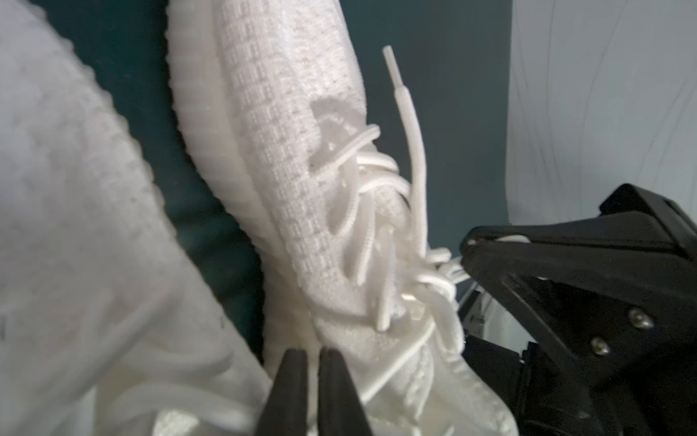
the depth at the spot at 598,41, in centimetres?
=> 52.0
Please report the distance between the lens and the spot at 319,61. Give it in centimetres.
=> 12.1
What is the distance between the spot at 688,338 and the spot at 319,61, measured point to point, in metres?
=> 0.164
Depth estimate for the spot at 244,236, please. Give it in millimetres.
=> 157
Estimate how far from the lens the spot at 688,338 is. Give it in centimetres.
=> 14.9
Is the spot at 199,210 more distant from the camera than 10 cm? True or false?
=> true
